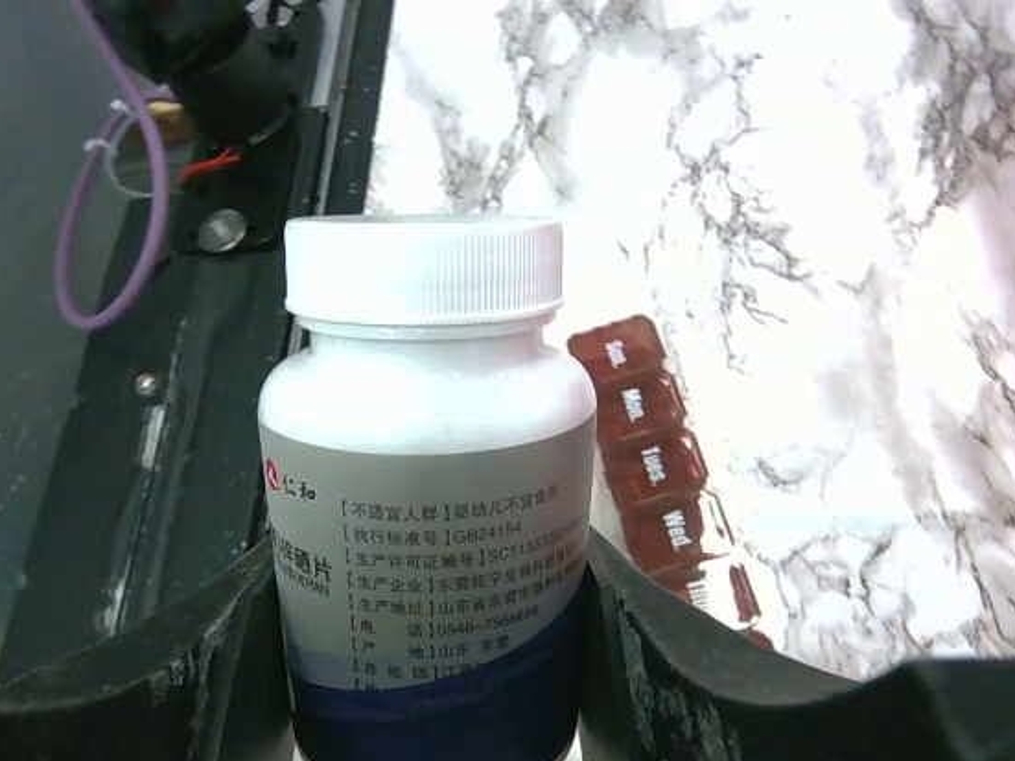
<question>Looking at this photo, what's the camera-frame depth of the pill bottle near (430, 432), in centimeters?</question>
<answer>I'd estimate 8.8 centimeters.</answer>
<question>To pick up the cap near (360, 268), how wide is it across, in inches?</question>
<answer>0.5 inches</answer>
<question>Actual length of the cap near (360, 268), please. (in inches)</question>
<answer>Roughly 1.4 inches.</answer>
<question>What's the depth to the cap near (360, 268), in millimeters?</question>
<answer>I'd say 87 millimeters.</answer>
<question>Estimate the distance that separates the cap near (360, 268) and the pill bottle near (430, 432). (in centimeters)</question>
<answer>2.1 centimeters or so.</answer>
